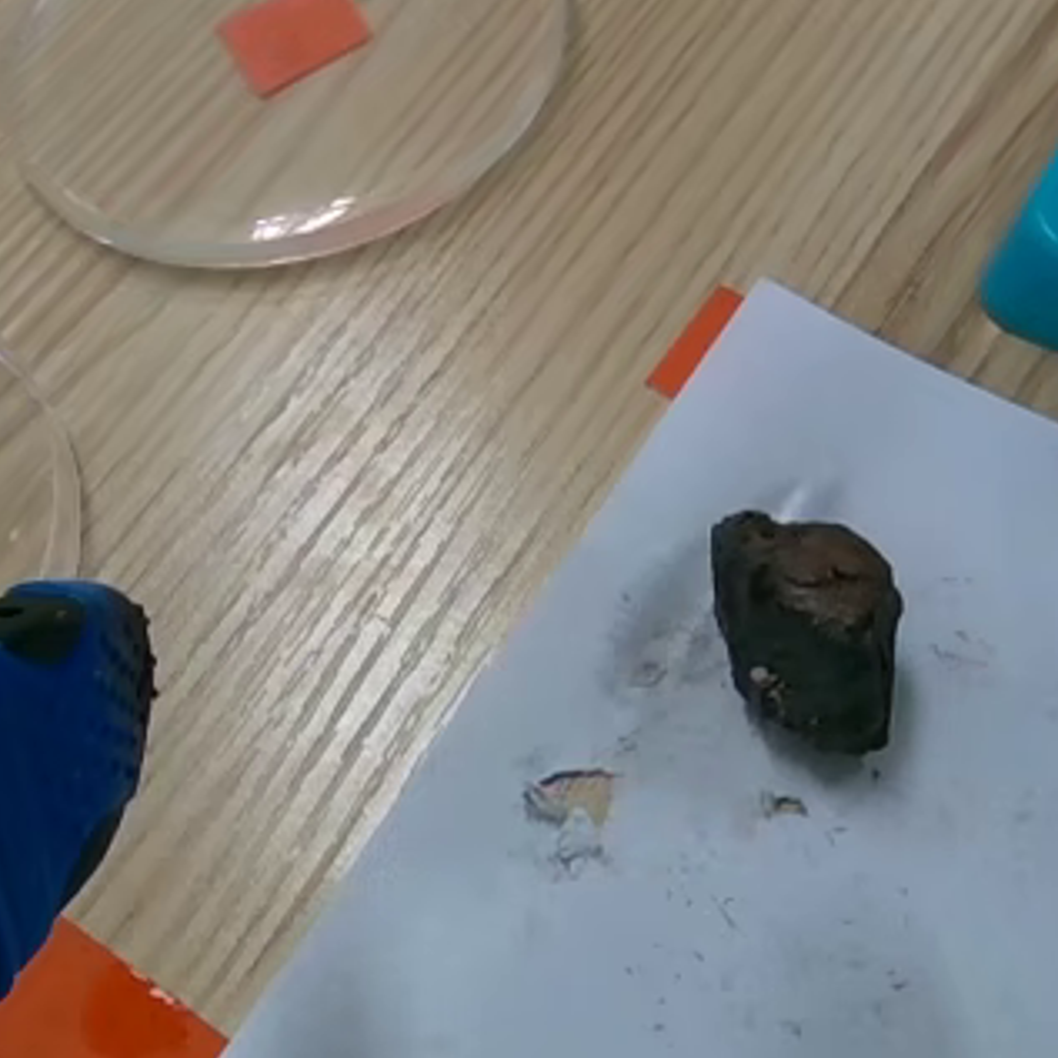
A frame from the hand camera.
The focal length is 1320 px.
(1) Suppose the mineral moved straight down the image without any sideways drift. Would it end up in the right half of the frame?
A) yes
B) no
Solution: A) yes
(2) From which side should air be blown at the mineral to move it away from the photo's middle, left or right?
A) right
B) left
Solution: B) left
